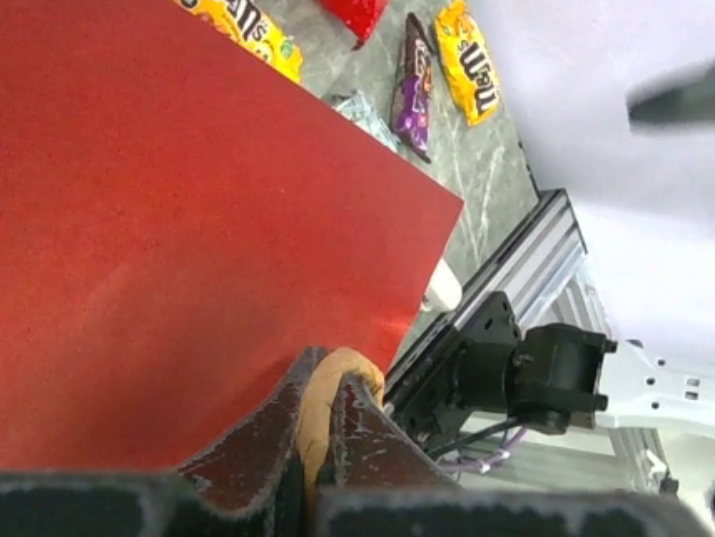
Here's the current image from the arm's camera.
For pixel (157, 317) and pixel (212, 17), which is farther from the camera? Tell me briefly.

Farther: pixel (212, 17)

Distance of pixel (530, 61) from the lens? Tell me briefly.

Depth: 73.3 centimetres.

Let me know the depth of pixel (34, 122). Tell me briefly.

18.0 centimetres, roughly.

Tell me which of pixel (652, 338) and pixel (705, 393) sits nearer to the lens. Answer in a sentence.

I'd say pixel (705, 393).

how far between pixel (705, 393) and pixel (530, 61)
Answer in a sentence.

That's roughly 41.7 centimetres.

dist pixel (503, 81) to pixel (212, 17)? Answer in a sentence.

I get 43.3 centimetres.

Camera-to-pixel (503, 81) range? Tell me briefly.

Around 76.5 centimetres.

